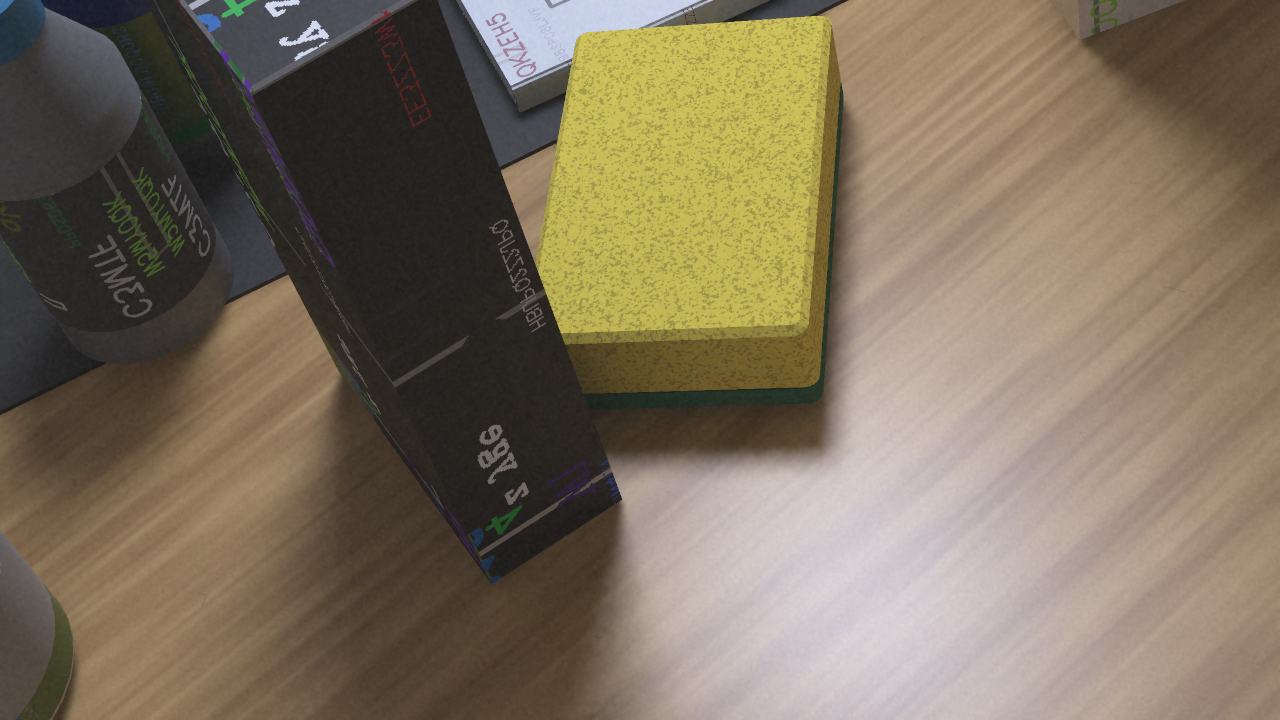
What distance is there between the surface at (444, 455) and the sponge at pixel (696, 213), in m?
As the crow flies, the surface at (444, 455) to the sponge at pixel (696, 213) is 0.103 m.

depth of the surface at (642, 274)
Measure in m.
Relative to the camera, the surface at (642, 274) sits at a depth of 0.516 m.

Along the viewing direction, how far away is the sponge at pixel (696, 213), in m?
From where the picture was taken, the sponge at pixel (696, 213) is about 0.525 m away.

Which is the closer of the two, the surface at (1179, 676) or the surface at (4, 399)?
Comparing the surface at (1179, 676) with the surface at (4, 399), the nearer to the camera is the surface at (1179, 676).

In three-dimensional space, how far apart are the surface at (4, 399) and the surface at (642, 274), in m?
Taking depth into account, the surface at (4, 399) and the surface at (642, 274) are 0.194 m apart.

